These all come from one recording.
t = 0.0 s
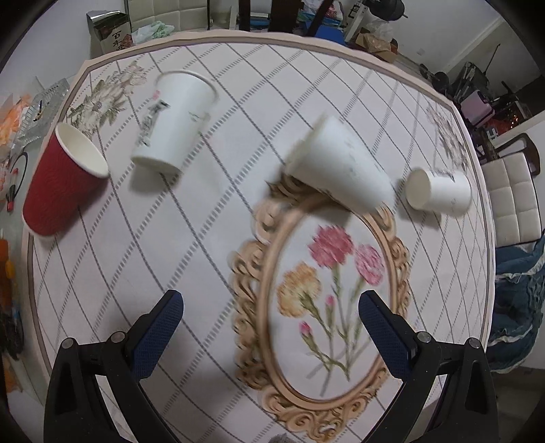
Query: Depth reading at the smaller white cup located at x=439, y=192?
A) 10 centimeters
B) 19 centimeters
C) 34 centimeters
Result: B
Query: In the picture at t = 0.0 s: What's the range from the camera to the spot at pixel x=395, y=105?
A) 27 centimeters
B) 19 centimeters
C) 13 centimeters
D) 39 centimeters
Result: A
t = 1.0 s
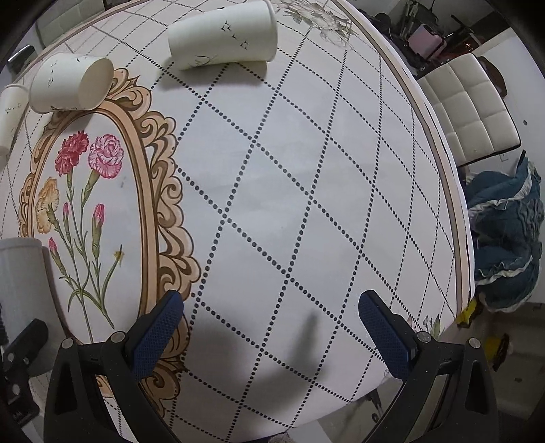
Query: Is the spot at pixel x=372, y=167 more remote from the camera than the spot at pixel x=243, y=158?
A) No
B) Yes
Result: B
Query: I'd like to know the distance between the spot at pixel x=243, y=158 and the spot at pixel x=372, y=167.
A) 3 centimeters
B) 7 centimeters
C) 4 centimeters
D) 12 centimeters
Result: D
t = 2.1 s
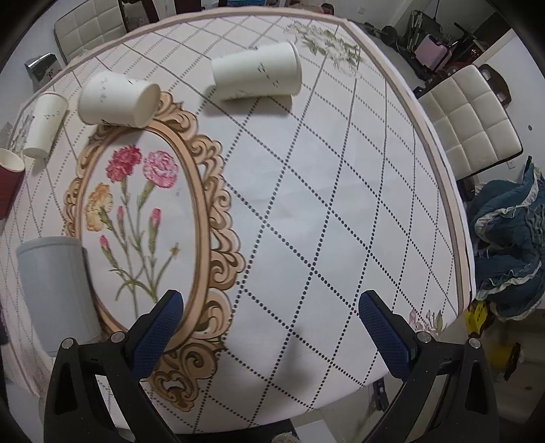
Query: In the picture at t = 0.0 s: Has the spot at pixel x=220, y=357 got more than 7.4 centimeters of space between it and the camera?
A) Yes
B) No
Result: A
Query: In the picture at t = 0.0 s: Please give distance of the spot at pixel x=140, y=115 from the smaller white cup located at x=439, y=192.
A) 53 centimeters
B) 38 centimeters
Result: B
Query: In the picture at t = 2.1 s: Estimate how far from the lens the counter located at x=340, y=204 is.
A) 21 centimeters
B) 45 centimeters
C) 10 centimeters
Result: A
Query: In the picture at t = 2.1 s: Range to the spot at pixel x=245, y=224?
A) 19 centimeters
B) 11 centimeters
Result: A
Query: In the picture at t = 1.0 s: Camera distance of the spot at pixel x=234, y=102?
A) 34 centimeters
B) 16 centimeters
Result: B
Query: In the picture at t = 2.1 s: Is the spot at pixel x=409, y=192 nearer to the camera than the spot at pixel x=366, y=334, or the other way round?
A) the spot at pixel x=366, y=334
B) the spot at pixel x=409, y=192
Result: A
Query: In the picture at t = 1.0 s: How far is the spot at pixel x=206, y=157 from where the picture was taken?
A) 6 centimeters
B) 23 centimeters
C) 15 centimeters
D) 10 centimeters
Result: C
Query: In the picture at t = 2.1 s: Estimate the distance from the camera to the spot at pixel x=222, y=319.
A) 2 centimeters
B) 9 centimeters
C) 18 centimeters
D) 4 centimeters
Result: C
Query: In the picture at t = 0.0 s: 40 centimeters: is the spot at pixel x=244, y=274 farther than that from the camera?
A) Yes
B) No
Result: B
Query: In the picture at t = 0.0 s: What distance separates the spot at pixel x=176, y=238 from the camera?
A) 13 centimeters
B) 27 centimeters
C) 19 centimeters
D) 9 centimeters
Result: C
